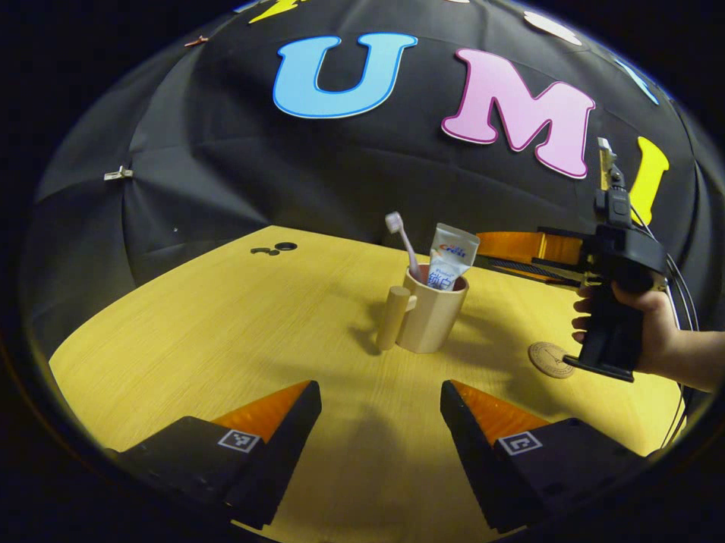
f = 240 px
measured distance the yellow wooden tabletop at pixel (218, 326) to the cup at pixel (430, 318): 0.26 meters
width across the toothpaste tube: 0.05 meters
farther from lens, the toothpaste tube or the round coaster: the round coaster
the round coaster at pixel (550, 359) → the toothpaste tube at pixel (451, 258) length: 0.24 meters
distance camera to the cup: 0.26 meters
